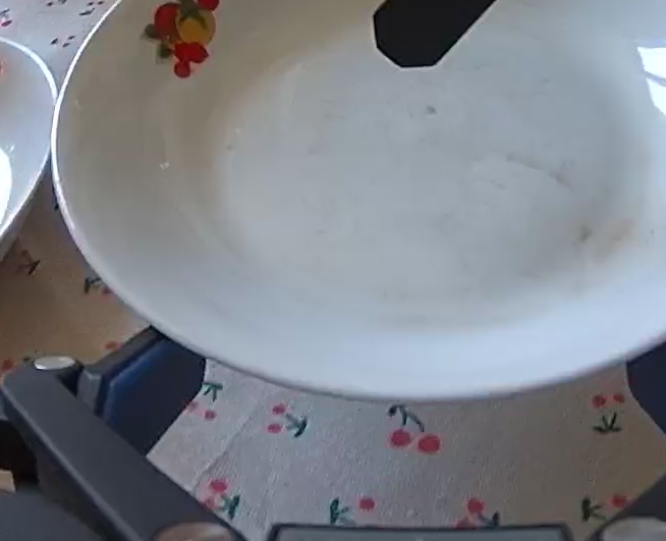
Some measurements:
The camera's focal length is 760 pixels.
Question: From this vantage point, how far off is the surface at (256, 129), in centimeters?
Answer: Roughly 19.1 centimeters.

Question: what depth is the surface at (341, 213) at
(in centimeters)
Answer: The camera is 17.5 centimeters from the surface at (341, 213).

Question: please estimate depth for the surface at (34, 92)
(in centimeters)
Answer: About 27.3 centimeters from the camera.

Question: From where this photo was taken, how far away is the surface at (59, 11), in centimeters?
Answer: Close to 35.7 centimeters.

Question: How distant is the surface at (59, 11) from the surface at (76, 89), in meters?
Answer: About 0.225 meters apart.

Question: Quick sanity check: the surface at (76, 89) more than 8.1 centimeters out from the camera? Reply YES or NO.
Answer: YES.

